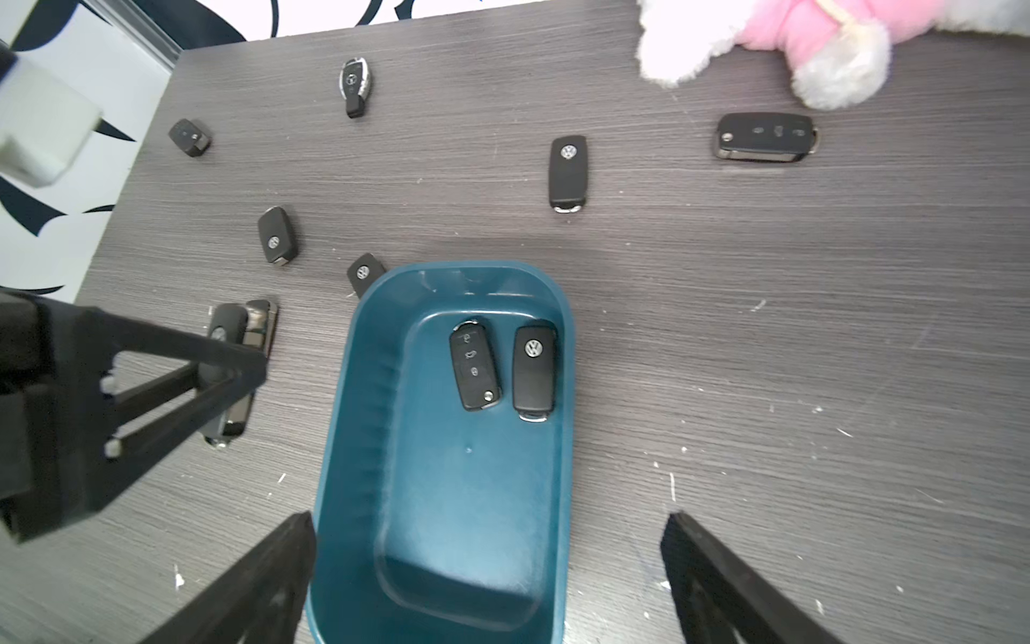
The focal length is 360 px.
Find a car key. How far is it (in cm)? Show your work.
Position in the image: (470, 343)
Endpoints: (454, 369), (493, 361)
Span in pixels = √((493 − 454)² + (369 − 361)²) = 40 px
Actual span ≈ 3.3 cm
Distance = focal length × actual span / span in pixels = 360 × 3.3 / 40 = 29.7 cm
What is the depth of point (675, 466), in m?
0.253
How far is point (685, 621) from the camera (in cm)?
8.5
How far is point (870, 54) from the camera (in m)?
0.242
